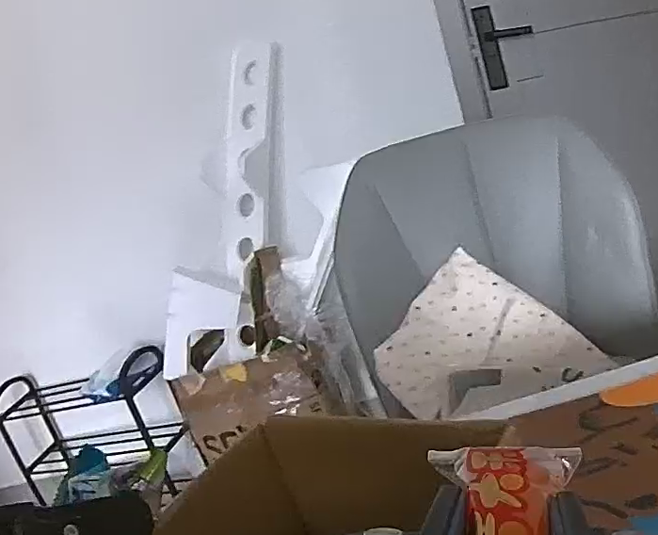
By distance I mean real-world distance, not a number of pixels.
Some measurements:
The estimated distance from pixel x=363, y=40 to pixel x=251, y=212 is 55 centimetres.
Judging by eye, pixel x=446, y=70 is 186 centimetres from the camera.
Of the two, pixel x=150, y=312 and pixel x=275, y=358, the one nearest the camera is pixel x=275, y=358.
From the camera's viewpoint, the closer of pixel x=363, y=40 and pixel x=80, y=372 is pixel x=363, y=40.
The depth of pixel x=251, y=212 is 193 centimetres.
From the lens, pixel x=53, y=143 is about 204 centimetres away.
The distance of pixel x=53, y=143 from pixel x=446, y=70 is about 119 centimetres.
